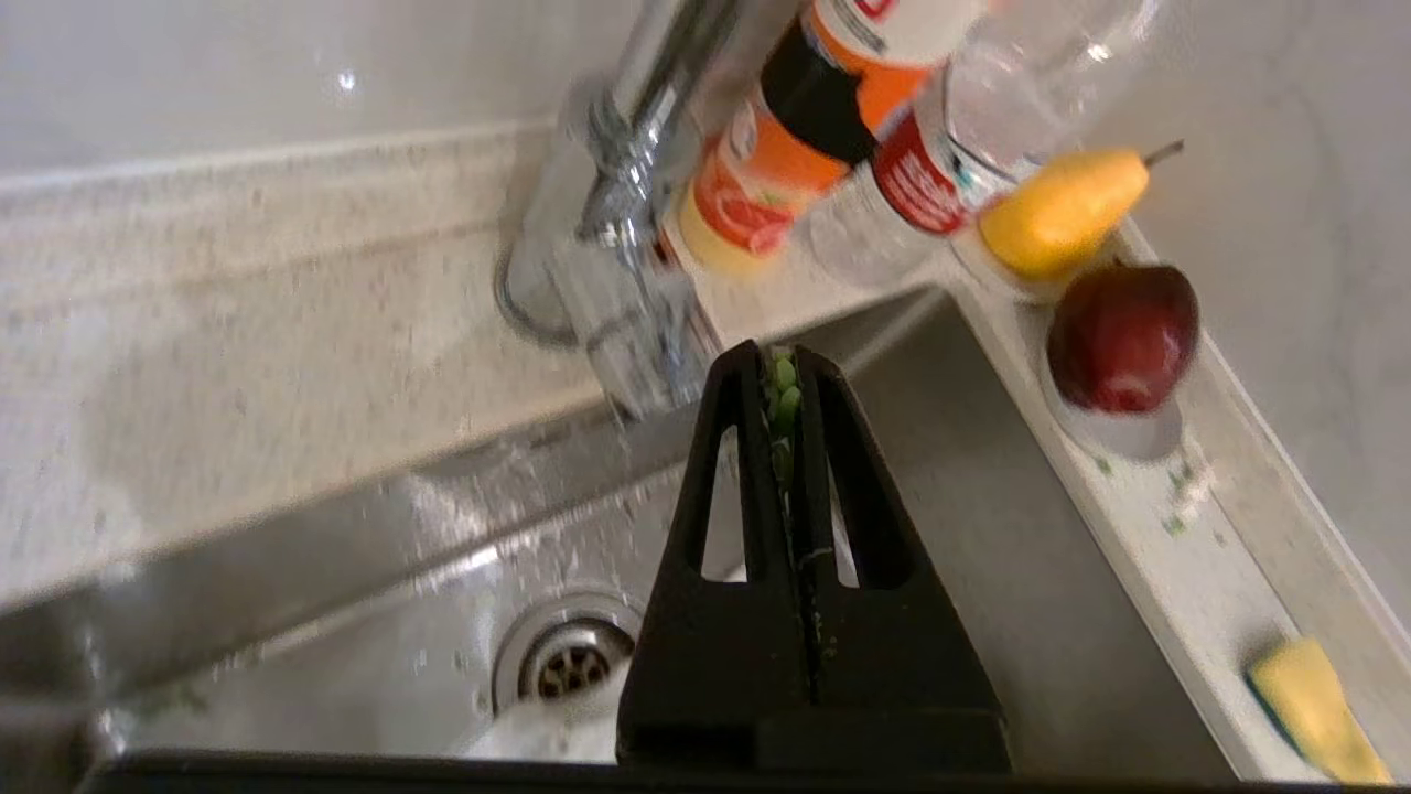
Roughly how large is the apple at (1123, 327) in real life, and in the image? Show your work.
Physical size: about 8.5 cm
Endpoints: (1121, 416), (1125, 265)
Size in pixels = sqrt((1125 - 1121)^2 + (416 - 265)^2) = 151 px
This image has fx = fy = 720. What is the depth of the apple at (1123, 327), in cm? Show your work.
Distance = focal length * physical size / size in pixels = 720 * 8.5 / 151 = 40.5 cm
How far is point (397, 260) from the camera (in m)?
0.291
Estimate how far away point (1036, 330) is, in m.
0.441
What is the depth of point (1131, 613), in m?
0.413
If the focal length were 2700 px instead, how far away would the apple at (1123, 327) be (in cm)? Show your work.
Distance = focal length * physical size / size in pixels = 2700 * 8.5 / 151 = 152.0 cm
